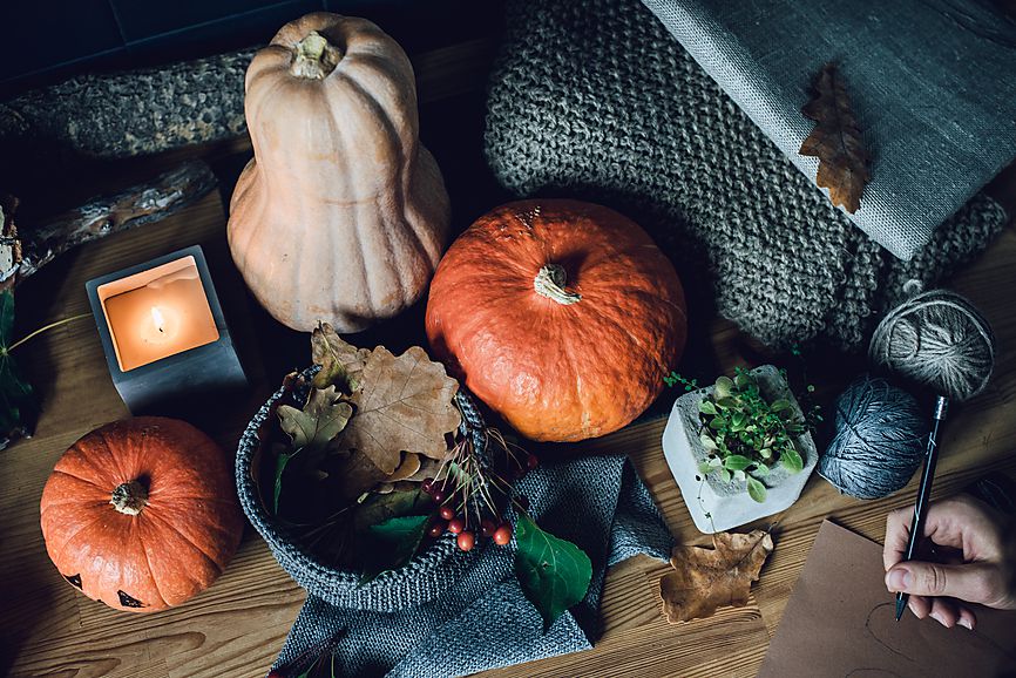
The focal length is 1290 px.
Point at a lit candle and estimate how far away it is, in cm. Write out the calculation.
Position in the image: (164, 332)
Opposite edges: (134, 266), (197, 400)
Size in pixels = √((197 - 134)² + (400 - 266)²) = 148 px
Actual size ≈ 11.7 cm
Distance = focal length · actual size / size in pixels = 1290 · 11.7 / 148 = 102.0 cm
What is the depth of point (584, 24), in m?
1.07
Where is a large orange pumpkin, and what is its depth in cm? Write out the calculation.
Position in the image: (557, 316)
Opposite edges: (438, 266), (675, 365)
Size in pixels = √((675 - 438)² + (365 - 266)²) = 257 px
Actual size ≈ 19.9 cm
Distance = focal length · actual size / size in pixels = 1290 · 19.9 / 257 = 99.9 cm
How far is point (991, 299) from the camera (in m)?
1.14
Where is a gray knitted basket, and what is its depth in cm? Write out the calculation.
Position in the image: (349, 581)
Opposite edges: (236, 463), (445, 590)
Size in pixels = √((445 - 236)² + (590 - 463)²) = 245 px
Actual size ≈ 17.9 cm
Distance = focal length · actual size / size in pixels = 1290 · 17.9 / 245 = 94.2 cm
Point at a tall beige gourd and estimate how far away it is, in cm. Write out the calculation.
Position in the image: (337, 178)
Opposite edges: (327, 14), (341, 331)
Size in pixels = √((341 - 327)² + (331 - 14)²) = 317 px
Actual size ≈ 24.1 cm
Distance = focal length · actual size / size in pixels = 1290 · 24.1 / 317 = 98.1 cm
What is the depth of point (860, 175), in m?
1.01
